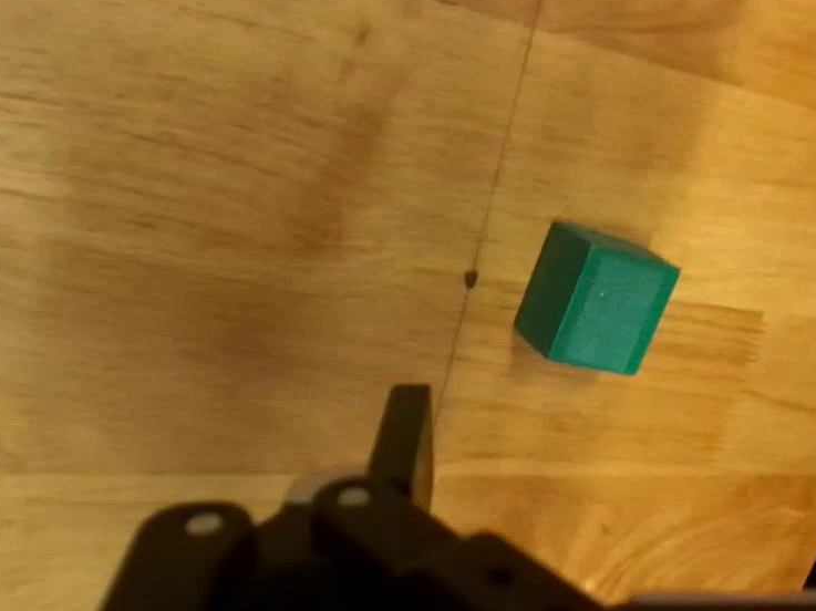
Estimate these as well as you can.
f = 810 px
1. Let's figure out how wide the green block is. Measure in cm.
5.3 cm
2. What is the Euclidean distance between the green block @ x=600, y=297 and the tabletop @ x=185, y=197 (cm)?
14.5 cm
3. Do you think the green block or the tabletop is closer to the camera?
the tabletop
